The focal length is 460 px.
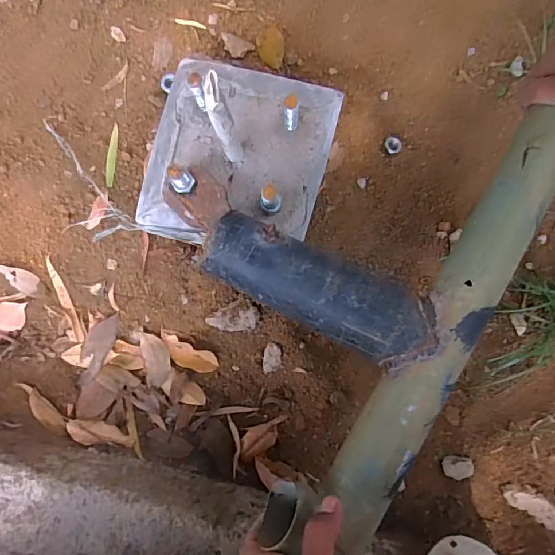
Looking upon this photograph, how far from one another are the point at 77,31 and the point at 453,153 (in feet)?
1.706

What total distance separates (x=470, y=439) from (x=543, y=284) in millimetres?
209

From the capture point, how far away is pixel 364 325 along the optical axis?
390 mm

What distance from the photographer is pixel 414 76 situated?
619mm

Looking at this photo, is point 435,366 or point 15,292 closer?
point 435,366

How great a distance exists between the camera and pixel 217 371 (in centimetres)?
58.6

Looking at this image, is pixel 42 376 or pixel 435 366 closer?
pixel 435 366

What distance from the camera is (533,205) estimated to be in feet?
1.284

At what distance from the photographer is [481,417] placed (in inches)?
21.69

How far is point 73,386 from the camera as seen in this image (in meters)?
0.574

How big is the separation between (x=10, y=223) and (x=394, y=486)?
20.78 inches

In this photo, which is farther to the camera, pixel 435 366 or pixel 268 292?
pixel 268 292

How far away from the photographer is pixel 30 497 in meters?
0.459

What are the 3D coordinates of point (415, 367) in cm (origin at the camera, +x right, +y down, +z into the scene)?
(11.4, 7.4, 37.6)

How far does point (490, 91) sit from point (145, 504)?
654 mm

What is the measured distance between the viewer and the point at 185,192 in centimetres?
50.4

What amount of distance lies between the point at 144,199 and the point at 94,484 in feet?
1.017

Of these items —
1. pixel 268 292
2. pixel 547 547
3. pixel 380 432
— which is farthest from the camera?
pixel 547 547

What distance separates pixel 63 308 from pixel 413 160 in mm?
491

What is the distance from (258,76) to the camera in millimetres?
524

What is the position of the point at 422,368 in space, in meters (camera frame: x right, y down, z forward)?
(0.119, 0.075, 0.374)

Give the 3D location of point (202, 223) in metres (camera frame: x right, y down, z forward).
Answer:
(-0.080, -0.058, 0.483)

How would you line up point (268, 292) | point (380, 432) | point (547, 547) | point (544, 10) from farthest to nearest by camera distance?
point (544, 10) > point (547, 547) > point (268, 292) > point (380, 432)
